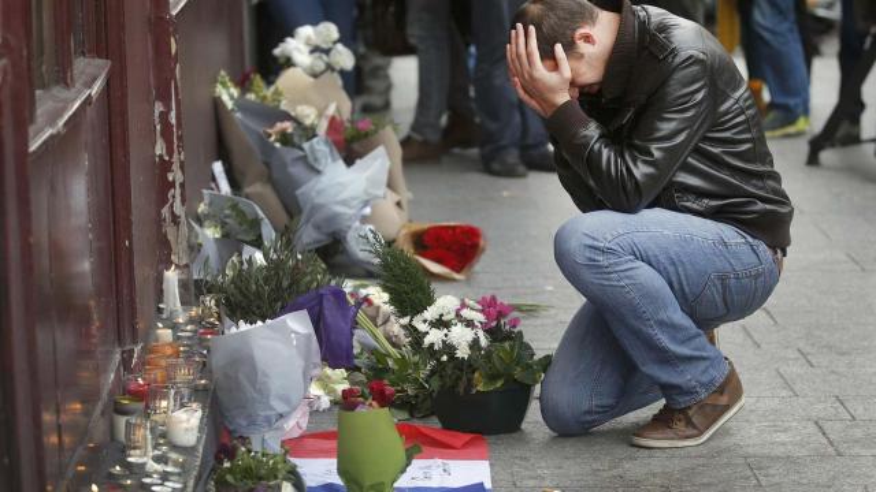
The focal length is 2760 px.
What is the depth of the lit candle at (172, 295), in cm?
761.6
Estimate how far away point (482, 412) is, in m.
7.288
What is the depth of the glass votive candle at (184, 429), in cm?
586.8
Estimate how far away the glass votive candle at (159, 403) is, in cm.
608.9
